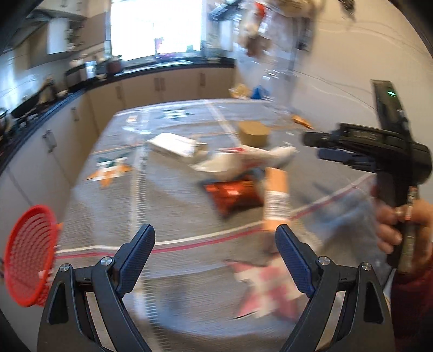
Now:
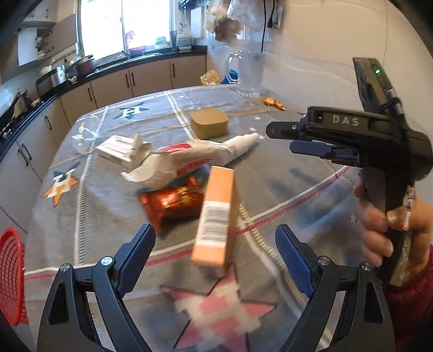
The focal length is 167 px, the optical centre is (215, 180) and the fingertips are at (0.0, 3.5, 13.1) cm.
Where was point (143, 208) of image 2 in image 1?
[209, 196]
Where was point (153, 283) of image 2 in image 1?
[219, 257]
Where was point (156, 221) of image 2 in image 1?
[224, 206]
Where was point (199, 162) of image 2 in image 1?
[254, 163]
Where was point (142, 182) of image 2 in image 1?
[214, 173]
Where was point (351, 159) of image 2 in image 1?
[367, 165]
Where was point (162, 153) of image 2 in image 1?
[231, 152]
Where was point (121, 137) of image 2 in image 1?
[175, 135]
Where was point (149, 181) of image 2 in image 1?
[221, 172]
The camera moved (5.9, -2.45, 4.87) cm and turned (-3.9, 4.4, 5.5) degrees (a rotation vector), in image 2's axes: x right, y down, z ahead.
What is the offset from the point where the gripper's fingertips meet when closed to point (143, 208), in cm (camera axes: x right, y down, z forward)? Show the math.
Match in image 1: (209, 196)
Lens distortion: too large to triangulate
Estimated depth ≈ 17.3 cm
Right of the camera ≈ -8.1 cm
Down from the camera ≈ 3.2 cm
Offset = (right, down, depth) - fingertips = (-8.1, 3.2, 17.3) - (0.0, 3.5, 13.1) = (-8.1, -0.3, 4.2) cm
Is that point where the fingertips would close? no
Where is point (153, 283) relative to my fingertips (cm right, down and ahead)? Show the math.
Match in image 1: (219, 257)
Lens distortion: too large to triangulate
Estimated depth ≈ 13.1 cm
Right of the camera ≈ -6.0 cm
Down from the camera ≈ 10.1 cm
Offset = (right, down, depth) - fingertips = (-6.0, 10.1, 13.1) - (0.0, 3.5, 13.1) = (-6.0, 6.6, 0.0) cm
Is that point where the fingertips would close? no
